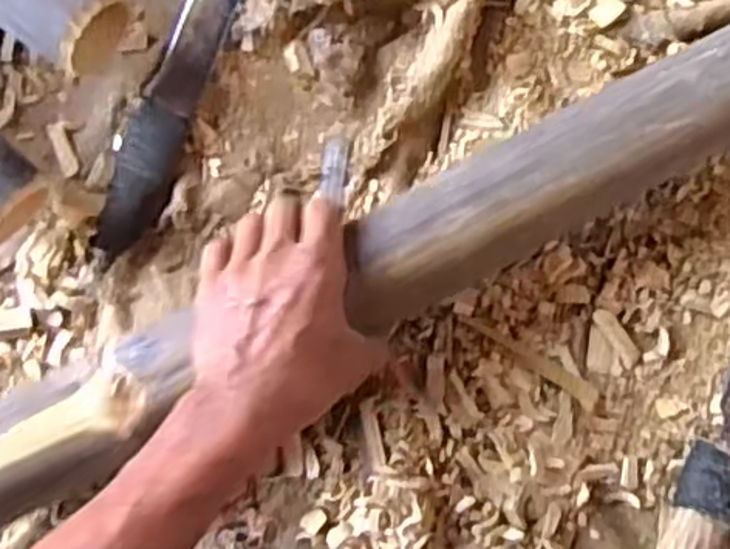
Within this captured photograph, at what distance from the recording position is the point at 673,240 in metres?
0.619

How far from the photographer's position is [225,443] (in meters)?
0.469

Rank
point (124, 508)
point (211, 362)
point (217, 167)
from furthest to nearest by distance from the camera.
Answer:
1. point (217, 167)
2. point (211, 362)
3. point (124, 508)

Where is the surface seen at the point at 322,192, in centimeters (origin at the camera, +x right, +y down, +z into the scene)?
(-2.9, -5.7, 63.3)

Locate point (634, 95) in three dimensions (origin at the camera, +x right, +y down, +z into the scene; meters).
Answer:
(0.169, -0.112, 0.556)

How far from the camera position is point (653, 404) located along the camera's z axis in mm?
618

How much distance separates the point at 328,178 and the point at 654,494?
1.027 ft

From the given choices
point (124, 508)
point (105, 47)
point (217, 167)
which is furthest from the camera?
point (217, 167)

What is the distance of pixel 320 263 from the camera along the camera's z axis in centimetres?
51.2

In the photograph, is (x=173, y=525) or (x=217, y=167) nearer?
(x=173, y=525)

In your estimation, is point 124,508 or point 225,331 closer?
point 124,508

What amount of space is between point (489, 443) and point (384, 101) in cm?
24.8

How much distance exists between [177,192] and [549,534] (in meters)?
0.343

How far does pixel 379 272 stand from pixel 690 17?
28.6cm

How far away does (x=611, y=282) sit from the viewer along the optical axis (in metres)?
0.616

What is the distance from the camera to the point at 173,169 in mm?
625

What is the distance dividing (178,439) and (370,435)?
16.8 cm

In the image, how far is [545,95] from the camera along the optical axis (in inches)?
24.51

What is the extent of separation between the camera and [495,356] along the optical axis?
61.2 centimetres

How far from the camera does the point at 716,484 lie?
571 mm

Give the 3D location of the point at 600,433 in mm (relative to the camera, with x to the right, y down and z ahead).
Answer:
(162, 110, 613)

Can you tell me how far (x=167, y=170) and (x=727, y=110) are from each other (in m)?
0.367

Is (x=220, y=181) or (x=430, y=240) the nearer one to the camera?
(x=430, y=240)
